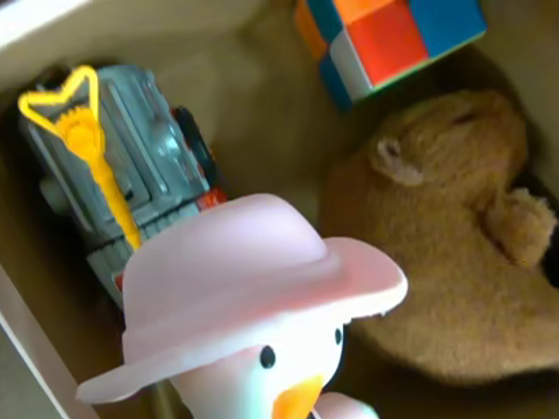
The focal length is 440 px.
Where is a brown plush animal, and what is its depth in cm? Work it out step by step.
Pixel: (486, 325)
Edges: (397, 116), (500, 377)
Span in pixels = √((500 - 397)² + (377 - 116)²) = 281 px
Actual span ≈ 10.4 cm
Distance from the camera = focal length · actual span / span in pixels = 440 · 10.4 / 281 = 16.3 cm
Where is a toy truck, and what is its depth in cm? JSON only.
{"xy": [155, 188], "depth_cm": 14.4}
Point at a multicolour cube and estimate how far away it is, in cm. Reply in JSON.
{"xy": [371, 38], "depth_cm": 16.0}
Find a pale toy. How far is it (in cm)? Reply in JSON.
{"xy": [246, 289], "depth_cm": 7.6}
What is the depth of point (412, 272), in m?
0.153
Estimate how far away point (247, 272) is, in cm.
7.8
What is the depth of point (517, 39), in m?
0.153
